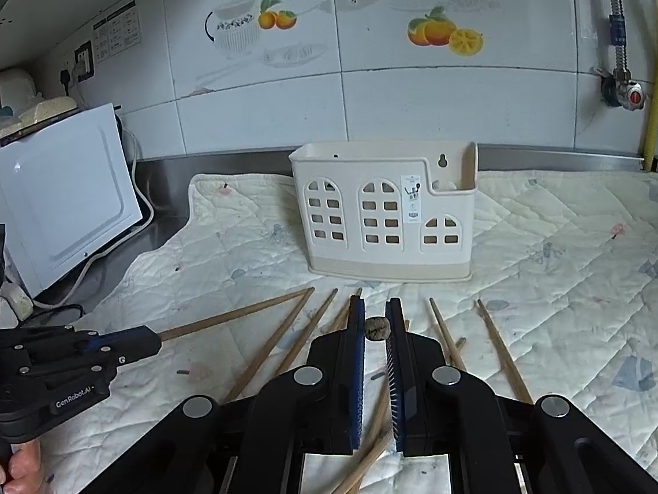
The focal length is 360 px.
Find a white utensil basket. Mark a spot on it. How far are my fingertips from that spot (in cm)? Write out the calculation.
Where the fingertips would meet: pixel (373, 316), depth ≈ 12.9 cm
White utensil basket: pixel (385, 210), depth ≈ 36.0 cm
Ahead = object depth − fingertip depth = 36.0 − 12.9 = 23.1 cm
Right of the fingertips ≈ 1.5 cm
Down from the fingertips ≈ -4.5 cm
Distance = √(ahead² + right² + down²) = √(23.1² + 1.5² + (-4.5)²) = 23.6 cm
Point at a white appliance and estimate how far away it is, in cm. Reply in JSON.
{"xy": [77, 160], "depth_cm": 44.8}
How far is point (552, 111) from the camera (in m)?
0.43
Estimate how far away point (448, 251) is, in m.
0.37
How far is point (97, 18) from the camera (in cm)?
51.7
